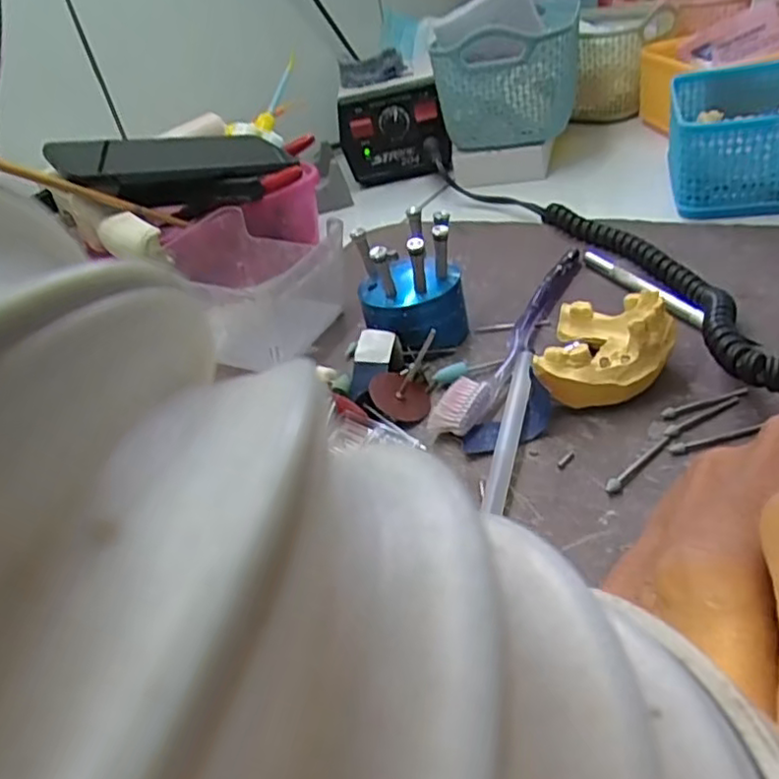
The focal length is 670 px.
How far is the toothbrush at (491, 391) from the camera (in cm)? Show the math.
Opposite edges: (581, 258), (430, 432)
Real size across the view ≈ 12.7 cm
Apparent size = √((581 − 430)² + (432 − 258)²) = 230 px
Depth = focal length × real size ÷ apparent size = 670 × 12.7 ÷ 230 = 37.0 cm
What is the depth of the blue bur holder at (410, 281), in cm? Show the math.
Opposite edges: (411, 207), (436, 352)
Real size across the view ≈ 8.3 cm
Apparent size = √((436 − 411)² + (352 − 207)²) = 147 px
Depth = focal length × real size ÷ apparent size = 670 × 8.3 ÷ 147 = 37.8 cm
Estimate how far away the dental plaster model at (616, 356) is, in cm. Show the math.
Opposite edges: (533, 356), (669, 356)
Real size across the view ≈ 6.6 cm
Apparent size = 669 − 533 = 136 px
Depth = focal length × real size ÷ apparent size = 670 × 6.6 ÷ 136 = 32.5 cm
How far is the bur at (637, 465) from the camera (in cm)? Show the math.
Opposite edges: (607, 494), (666, 436)
Real size across the view ≈ 3.5 cm
Apparent size = √((666 − 607)² + (494 − 436)²) = 83 px
Depth = focal length × real size ÷ apparent size = 670 × 3.5 ÷ 83 = 28.3 cm
